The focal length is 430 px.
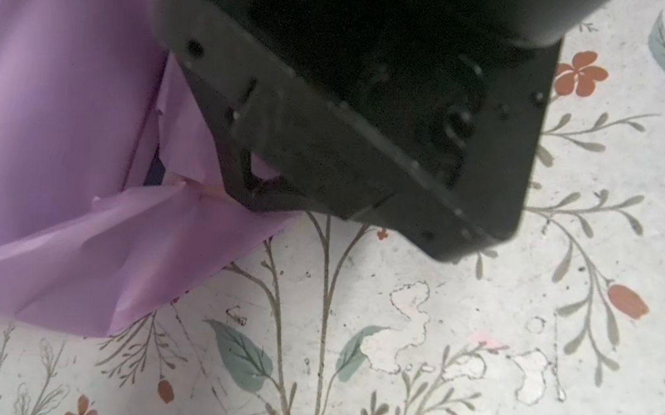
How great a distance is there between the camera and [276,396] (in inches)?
5.18

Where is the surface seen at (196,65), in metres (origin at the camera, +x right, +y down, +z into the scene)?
(-0.021, -0.020, 0.065)

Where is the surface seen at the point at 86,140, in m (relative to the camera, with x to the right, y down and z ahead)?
(-0.078, -0.020, 0.131)

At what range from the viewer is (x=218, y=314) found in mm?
147

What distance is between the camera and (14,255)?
9.9 cm

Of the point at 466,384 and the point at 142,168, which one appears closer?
the point at 466,384

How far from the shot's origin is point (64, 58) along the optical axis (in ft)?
0.41

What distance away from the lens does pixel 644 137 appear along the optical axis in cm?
15.1

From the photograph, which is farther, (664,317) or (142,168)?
(142,168)

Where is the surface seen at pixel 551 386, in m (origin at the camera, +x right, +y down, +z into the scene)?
(0.060, 0.047, 0.122)

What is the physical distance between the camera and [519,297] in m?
0.13

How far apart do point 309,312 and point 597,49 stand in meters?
0.13

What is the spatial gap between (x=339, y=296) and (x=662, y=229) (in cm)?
9.6

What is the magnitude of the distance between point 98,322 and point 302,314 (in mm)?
70

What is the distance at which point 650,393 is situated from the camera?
0.387 ft

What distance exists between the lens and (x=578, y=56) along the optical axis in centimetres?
16.9

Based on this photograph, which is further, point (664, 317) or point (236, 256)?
point (236, 256)

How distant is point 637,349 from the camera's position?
0.404 feet

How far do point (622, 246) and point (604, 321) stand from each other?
0.075ft

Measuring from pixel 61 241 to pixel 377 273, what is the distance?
3.73 inches

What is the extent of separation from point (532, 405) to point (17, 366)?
18.4 centimetres
